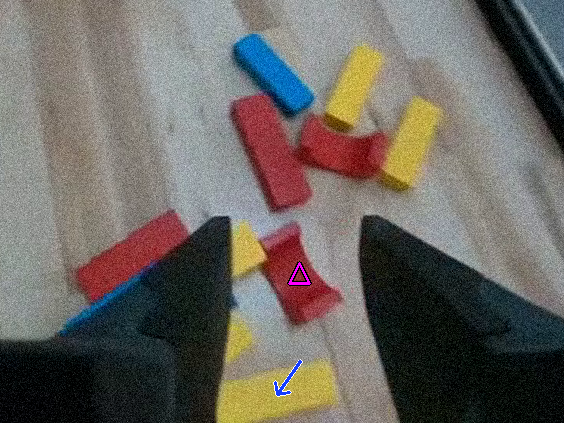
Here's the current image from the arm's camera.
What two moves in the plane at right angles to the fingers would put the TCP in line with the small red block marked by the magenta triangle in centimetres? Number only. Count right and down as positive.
[2.4, 14.2]
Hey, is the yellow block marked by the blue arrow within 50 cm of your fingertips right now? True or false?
true
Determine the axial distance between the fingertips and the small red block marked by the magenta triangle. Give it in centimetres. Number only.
19.6
